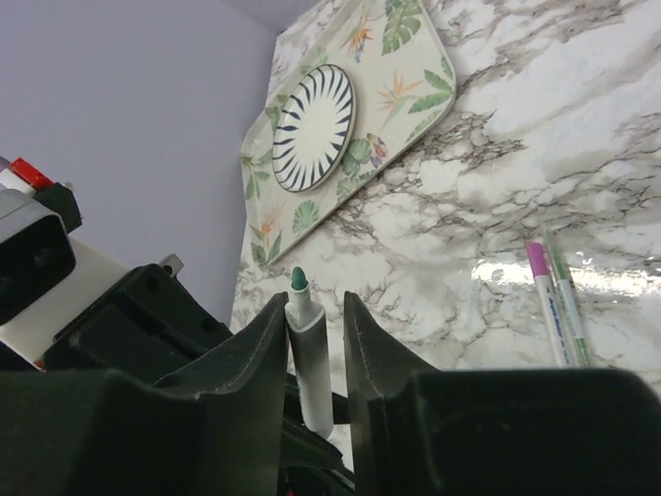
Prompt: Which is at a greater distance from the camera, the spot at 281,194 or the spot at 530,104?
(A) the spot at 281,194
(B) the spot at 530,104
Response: A

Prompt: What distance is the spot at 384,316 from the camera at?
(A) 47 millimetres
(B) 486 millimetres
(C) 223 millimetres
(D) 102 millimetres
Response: B

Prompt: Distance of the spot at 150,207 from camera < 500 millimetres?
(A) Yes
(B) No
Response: B

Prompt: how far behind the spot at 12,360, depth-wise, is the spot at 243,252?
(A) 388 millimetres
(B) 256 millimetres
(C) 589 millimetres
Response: C

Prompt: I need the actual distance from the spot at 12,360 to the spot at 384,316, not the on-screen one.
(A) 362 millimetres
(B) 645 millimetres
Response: A

